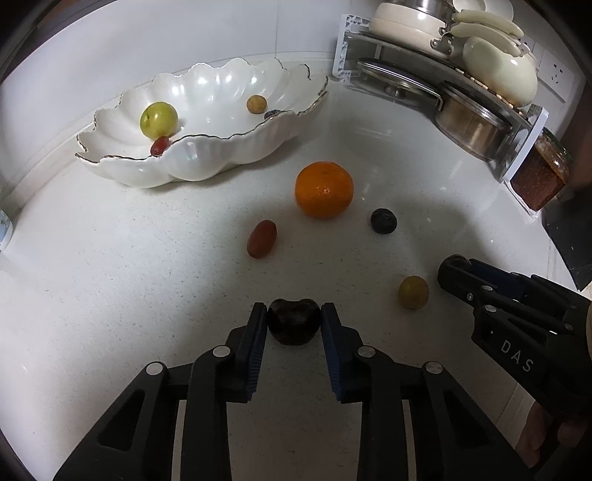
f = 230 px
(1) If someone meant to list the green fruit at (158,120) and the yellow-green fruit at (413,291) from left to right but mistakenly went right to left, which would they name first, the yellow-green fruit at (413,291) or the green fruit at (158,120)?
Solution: the yellow-green fruit
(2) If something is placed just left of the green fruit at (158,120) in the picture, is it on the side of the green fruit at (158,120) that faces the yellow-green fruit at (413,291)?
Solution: no
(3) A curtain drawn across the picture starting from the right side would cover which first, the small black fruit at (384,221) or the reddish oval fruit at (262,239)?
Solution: the small black fruit
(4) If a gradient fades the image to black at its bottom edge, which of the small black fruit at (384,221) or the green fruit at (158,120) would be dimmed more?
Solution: the small black fruit
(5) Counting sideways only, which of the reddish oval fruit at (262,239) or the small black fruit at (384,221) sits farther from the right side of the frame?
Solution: the reddish oval fruit
